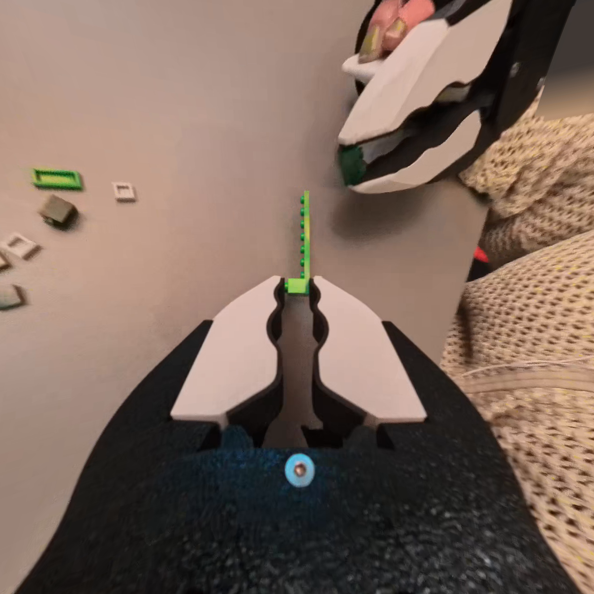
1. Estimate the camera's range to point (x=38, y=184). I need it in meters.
About 0.106 m
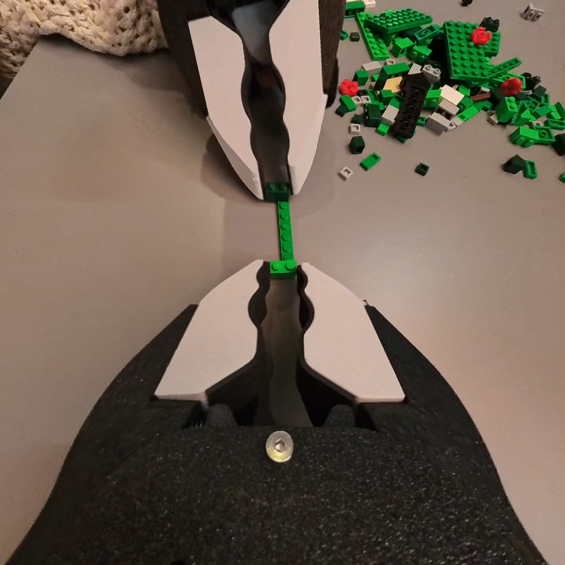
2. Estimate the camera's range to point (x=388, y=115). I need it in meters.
About 0.192 m
